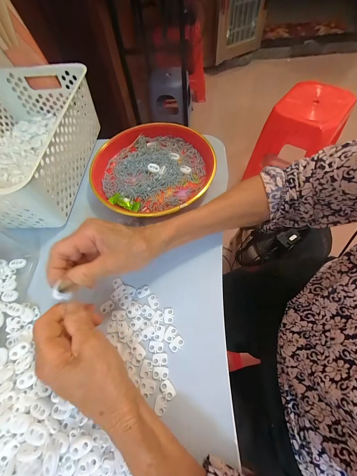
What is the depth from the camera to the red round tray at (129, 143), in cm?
39.4
